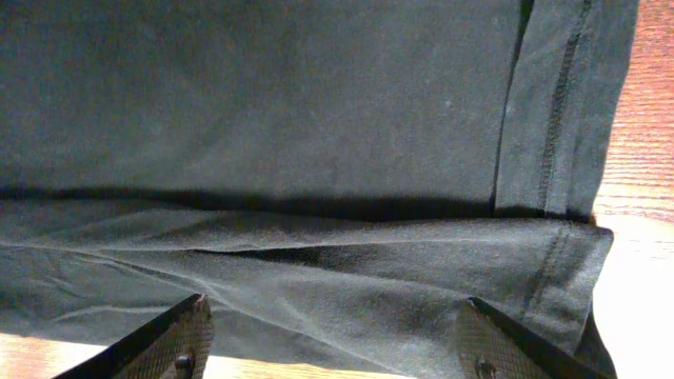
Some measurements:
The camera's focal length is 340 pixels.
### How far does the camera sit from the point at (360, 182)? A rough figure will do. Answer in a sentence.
The distance from the camera to the point at (360, 182) is 0.19 meters.

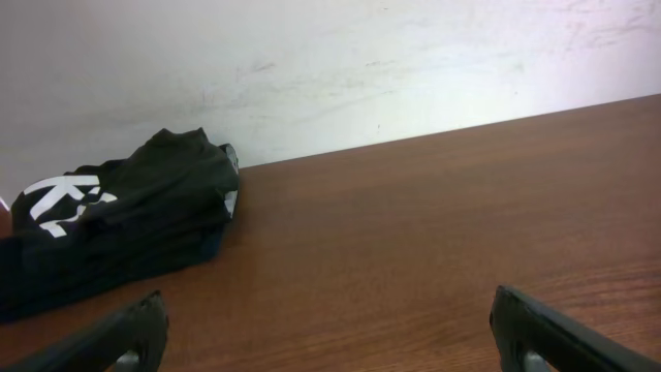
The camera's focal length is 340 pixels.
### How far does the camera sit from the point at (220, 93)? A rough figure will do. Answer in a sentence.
The distance from the camera to the point at (220, 93) is 0.56 meters.

